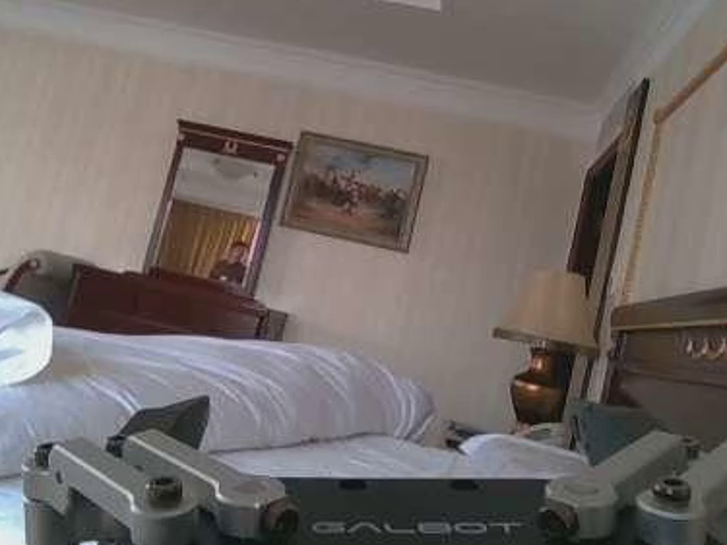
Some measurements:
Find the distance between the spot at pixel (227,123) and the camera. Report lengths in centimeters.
It's roughly 470.7 centimeters from the lens.
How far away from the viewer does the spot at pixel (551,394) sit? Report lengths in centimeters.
The spot at pixel (551,394) sits about 308.0 centimeters away.
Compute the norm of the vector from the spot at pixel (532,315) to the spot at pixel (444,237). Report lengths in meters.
It's about 1.491 meters.
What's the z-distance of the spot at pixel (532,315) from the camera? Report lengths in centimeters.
Maybe 310.1 centimeters.
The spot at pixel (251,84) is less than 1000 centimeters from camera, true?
Yes.
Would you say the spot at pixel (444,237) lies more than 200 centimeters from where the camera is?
Yes.
